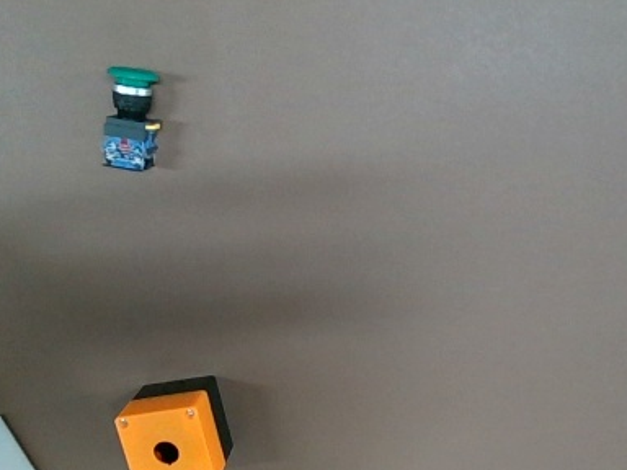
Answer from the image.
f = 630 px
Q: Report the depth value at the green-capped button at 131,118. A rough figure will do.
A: Around 21 in
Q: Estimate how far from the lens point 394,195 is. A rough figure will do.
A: Around 21 in
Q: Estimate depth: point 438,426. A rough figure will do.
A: Around 23 in
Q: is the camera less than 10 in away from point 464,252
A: No
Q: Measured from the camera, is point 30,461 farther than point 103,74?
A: Yes
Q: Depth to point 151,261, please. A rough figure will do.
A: Around 23 in
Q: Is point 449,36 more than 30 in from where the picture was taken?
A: No
